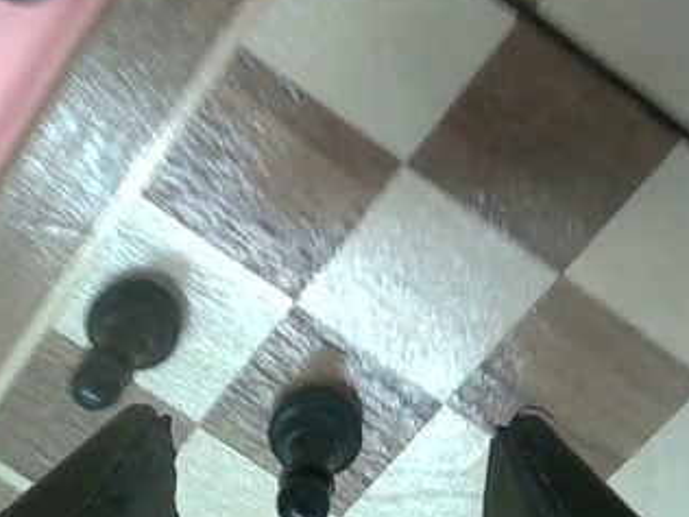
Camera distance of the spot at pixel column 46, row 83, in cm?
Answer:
13.7 cm.
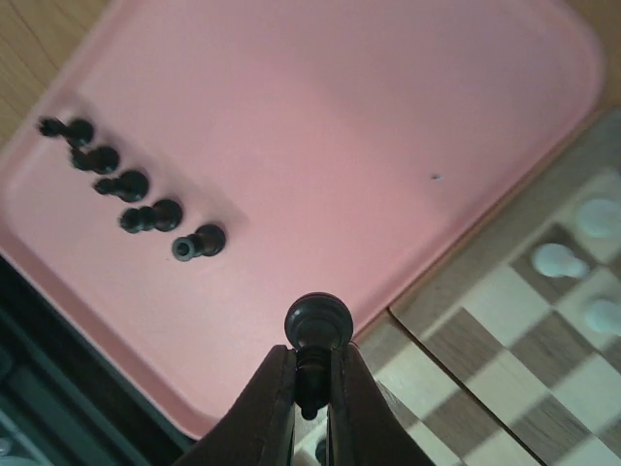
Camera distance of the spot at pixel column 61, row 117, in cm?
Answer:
22.5 cm.
